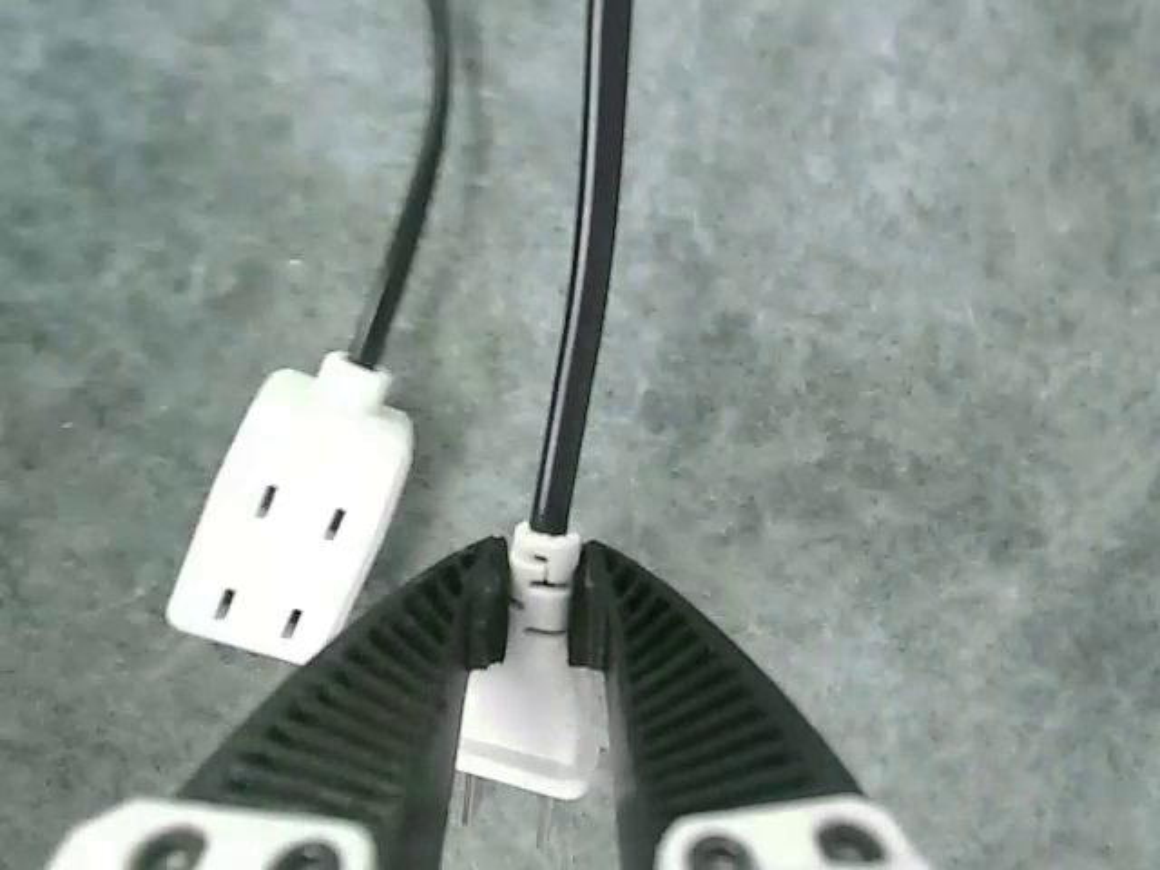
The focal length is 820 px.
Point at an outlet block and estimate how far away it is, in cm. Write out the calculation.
Position in the image: (290, 519)
Opposite edges: (241, 648), (358, 367)
Size in pixels = sqrt((358 - 241)^2 + (648 - 367)^2) = 304 px
True size ≈ 5.6 cm
Distance from the camera = focal length * true size / size in pixels = 820 * 5.6 / 304 = 15.1 cm
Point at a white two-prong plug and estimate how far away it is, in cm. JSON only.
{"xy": [531, 707], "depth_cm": 14.0}
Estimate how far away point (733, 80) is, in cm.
16.7
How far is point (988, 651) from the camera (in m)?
0.182
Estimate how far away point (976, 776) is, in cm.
18.6
